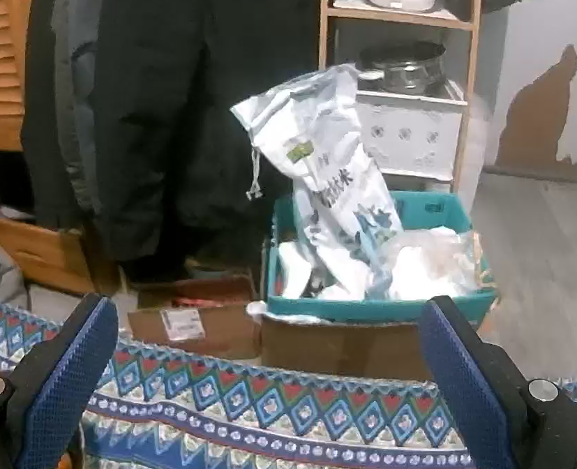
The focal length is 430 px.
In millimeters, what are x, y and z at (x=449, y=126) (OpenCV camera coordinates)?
(306, -197, 755)

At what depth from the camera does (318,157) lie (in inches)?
25.22

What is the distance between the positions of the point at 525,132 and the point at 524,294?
778 millimetres

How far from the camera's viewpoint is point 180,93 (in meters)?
0.60

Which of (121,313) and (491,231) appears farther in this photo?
(491,231)

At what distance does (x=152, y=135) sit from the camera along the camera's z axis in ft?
2.01

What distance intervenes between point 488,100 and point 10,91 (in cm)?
116.4

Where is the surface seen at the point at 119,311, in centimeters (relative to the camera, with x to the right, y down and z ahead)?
(-42.0, 20.1, 101.5)

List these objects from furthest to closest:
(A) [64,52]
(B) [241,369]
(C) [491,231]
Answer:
1. (C) [491,231]
2. (A) [64,52]
3. (B) [241,369]

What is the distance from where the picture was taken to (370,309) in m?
0.61

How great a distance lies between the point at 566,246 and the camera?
1262 mm

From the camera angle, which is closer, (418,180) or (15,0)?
(15,0)

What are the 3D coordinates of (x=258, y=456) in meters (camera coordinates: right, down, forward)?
(-0.028, 0.228, 0.399)

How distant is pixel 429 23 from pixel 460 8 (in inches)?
5.42

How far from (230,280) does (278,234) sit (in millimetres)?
261

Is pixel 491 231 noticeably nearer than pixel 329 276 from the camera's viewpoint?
No

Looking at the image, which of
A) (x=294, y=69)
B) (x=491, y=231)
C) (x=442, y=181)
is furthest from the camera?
(x=491, y=231)

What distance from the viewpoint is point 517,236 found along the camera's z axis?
131.7 cm

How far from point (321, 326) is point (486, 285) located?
0.836ft

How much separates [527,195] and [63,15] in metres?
1.65

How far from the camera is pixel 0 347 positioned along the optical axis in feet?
1.56

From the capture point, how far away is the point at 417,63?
816mm

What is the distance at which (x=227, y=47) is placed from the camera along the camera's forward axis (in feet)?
1.96
